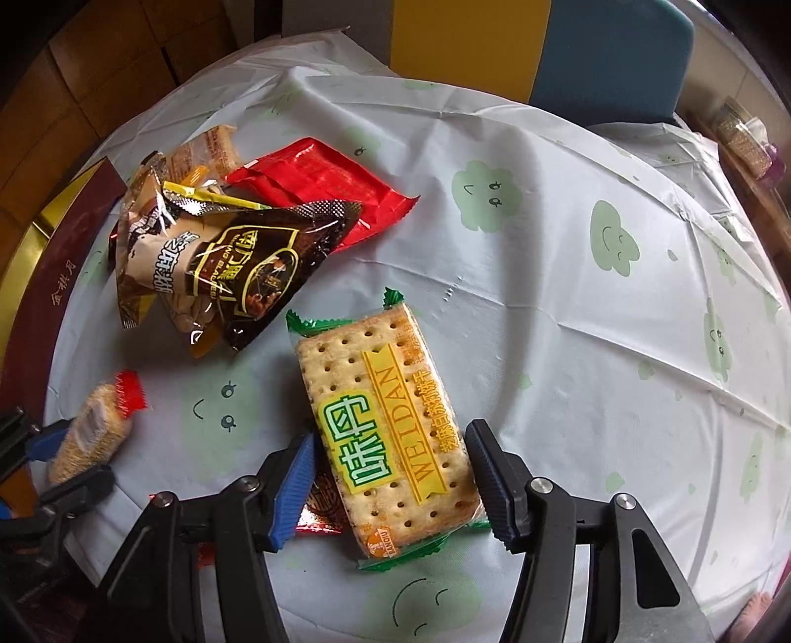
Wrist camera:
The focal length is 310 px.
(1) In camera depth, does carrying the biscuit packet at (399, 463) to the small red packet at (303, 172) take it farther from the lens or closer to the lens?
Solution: farther
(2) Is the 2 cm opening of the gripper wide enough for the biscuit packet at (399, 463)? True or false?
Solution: false
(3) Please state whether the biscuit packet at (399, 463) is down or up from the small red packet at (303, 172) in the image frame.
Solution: down
